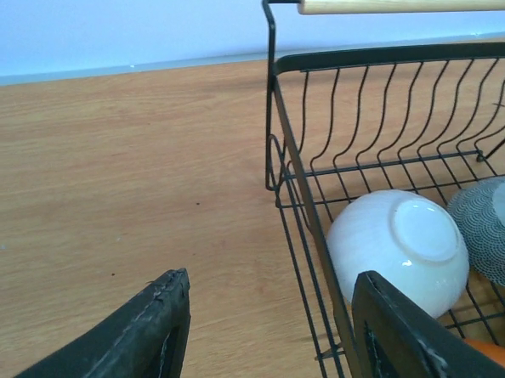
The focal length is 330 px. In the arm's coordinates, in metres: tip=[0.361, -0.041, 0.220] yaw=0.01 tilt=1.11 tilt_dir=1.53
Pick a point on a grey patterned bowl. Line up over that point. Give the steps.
Grey patterned bowl: pixel (497, 214)
Going straight down, the gripper lands at: (245, 374)
Error right in the picture: about 0.212 m
Error up in the picture: about 0.119 m
Picture right, in the arm's axes = (cos(yaw), sin(yaw)) = (cos(0.01), sin(0.01)) = (1.000, 0.010)
Picture up, in the arm's axes = (-sin(yaw), cos(yaw)) = (-0.010, 1.000)
Move = error right * picture right + error up * picture up = 0.212 * (1.000, 0.010) + 0.119 * (-0.010, 1.000) = (0.211, 0.121) m
New position = tip + move = (0.361, -0.041) + (0.211, 0.121) = (0.572, 0.080) m
Distance to move = sqrt(0.211^2 + 0.121^2) = 0.243 m
Lined up before the move (within 0.02 m)? 0.243 >= 0.02, so no
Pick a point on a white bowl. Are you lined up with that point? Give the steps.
White bowl: pixel (394, 233)
Going straight down, the gripper lands at: (245, 374)
Error right in the picture: about 0.104 m
Error up in the picture: about 0.086 m
Picture right, in the arm's axes = (cos(yaw), sin(yaw)) = (cos(0.01), sin(0.01)) = (1.000, 0.010)
Picture up, in the arm's axes = (-sin(yaw), cos(yaw)) = (-0.010, 1.000)
Move = error right * picture right + error up * picture up = 0.104 * (1.000, 0.010) + 0.086 * (-0.010, 1.000) = (0.103, 0.087) m
New position = tip + move = (0.361, -0.041) + (0.103, 0.087) = (0.464, 0.046) m
Distance to move = sqrt(0.103^2 + 0.087^2) = 0.135 m
Lined up (within 0.02 m)? 0.135 >= 0.02, so no
